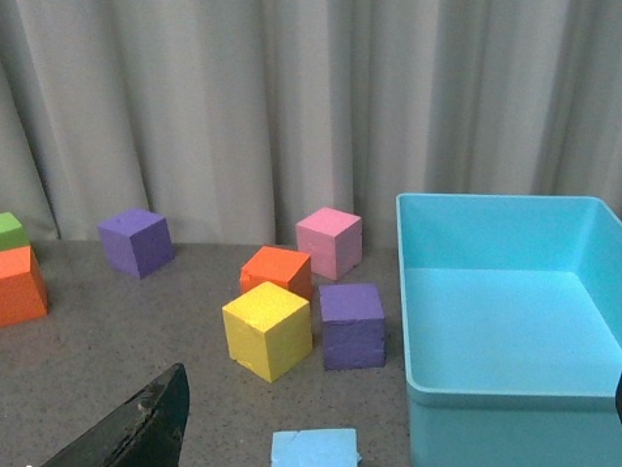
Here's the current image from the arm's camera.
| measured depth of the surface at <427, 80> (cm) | 61.9 |
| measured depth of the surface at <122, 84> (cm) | 66.5 |
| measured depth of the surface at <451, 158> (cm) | 69.2 |
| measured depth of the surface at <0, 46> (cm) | 66.3 |
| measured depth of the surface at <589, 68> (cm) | 62.7 |
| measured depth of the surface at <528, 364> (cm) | 48.3 |
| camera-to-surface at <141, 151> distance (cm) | 71.3 |
